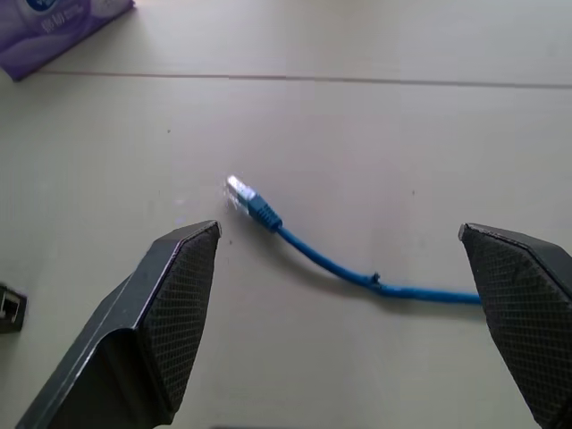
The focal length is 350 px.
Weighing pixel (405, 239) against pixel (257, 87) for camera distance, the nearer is pixel (405, 239).
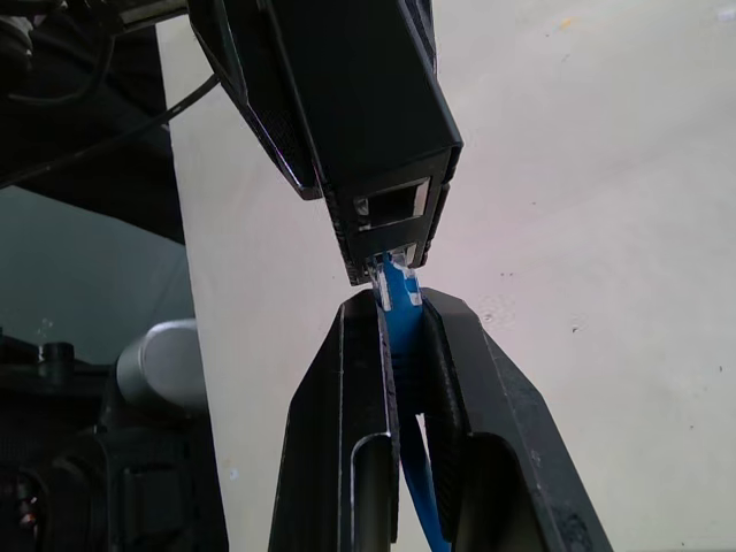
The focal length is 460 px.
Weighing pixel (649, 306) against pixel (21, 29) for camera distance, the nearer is pixel (649, 306).
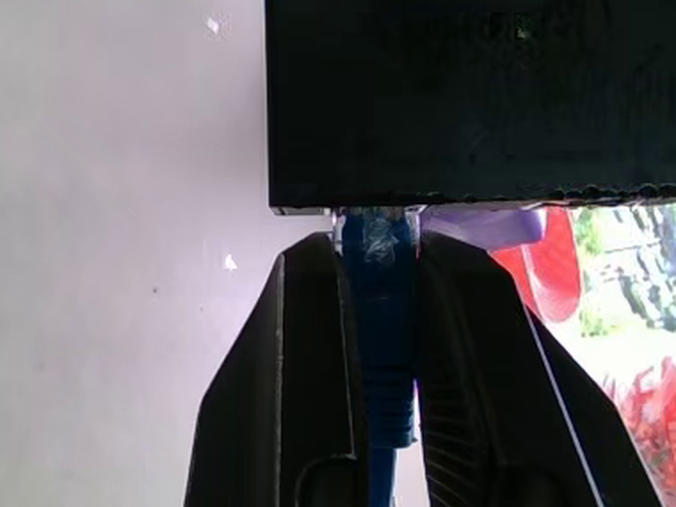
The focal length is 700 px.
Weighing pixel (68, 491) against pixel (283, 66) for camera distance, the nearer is pixel (283, 66).
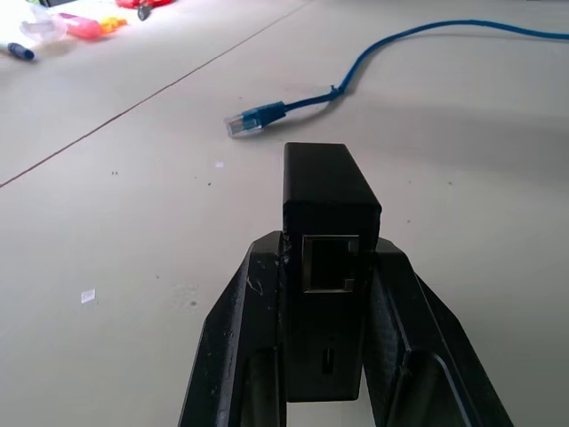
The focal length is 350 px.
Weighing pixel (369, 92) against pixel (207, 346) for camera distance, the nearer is pixel (207, 346).
